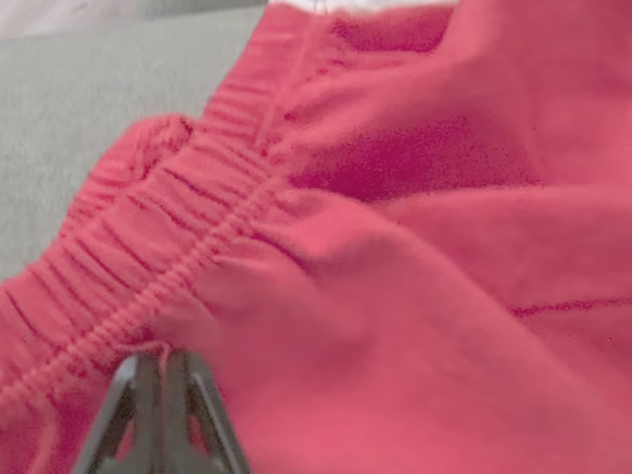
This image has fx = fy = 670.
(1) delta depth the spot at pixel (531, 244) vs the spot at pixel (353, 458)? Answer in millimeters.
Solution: Roughly 23 mm.
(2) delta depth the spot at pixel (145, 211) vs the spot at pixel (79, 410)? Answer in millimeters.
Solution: Roughly 22 mm.
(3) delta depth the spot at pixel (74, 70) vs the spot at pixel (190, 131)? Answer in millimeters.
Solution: Roughly 105 mm.
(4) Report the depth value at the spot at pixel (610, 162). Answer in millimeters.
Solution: It's about 153 mm away.
